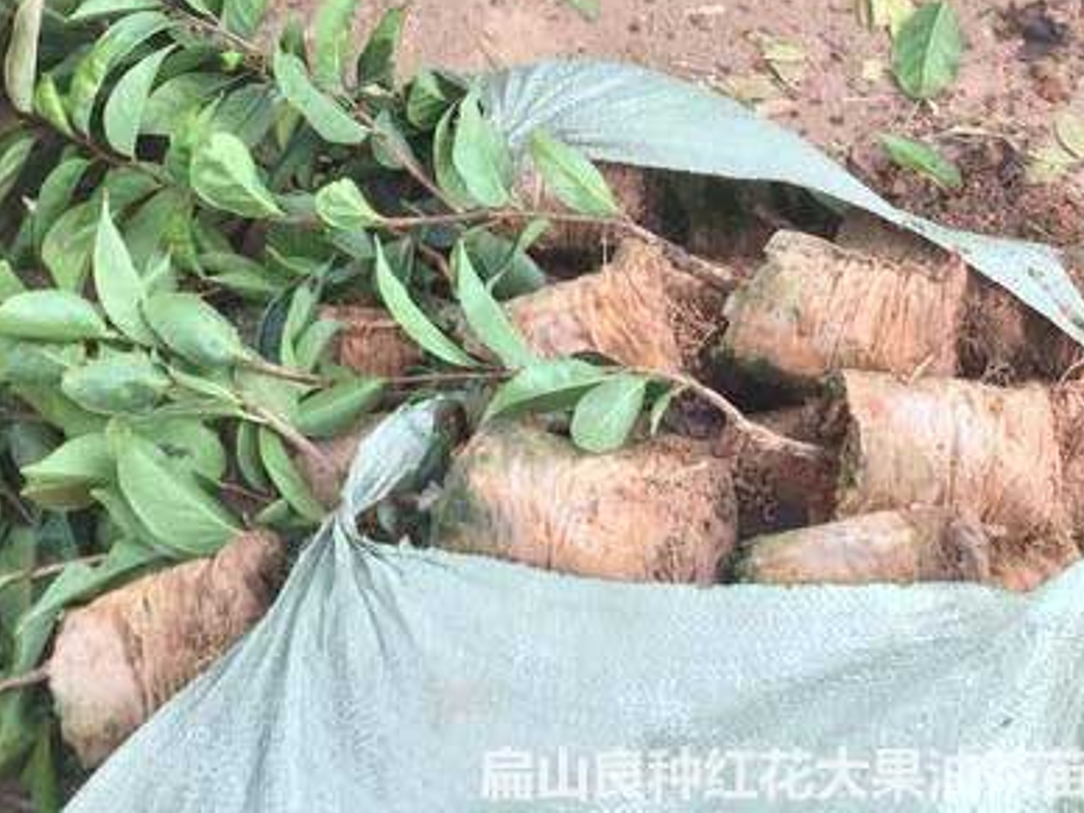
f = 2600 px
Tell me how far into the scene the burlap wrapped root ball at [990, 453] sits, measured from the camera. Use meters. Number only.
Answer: 1.34
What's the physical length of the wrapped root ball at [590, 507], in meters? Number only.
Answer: 0.15
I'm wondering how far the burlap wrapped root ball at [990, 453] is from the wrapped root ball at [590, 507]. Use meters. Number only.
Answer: 0.21
